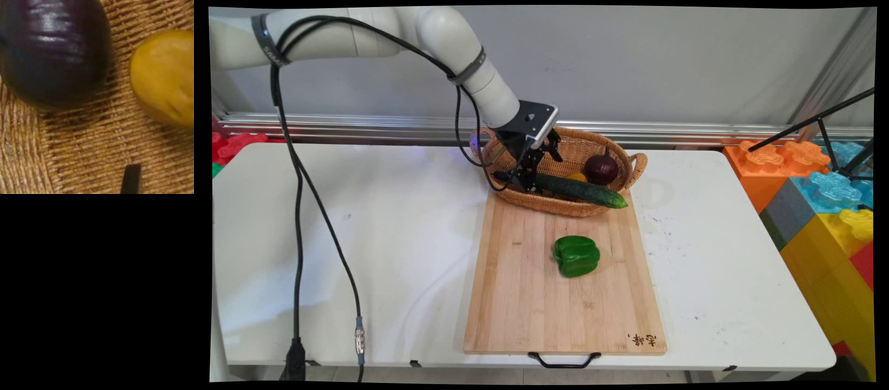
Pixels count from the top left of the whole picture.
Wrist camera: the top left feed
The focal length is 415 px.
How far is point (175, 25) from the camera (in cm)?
27.0
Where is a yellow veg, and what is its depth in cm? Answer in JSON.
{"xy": [179, 86], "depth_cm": 20.7}
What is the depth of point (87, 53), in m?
0.237
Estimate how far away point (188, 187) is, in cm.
26.0
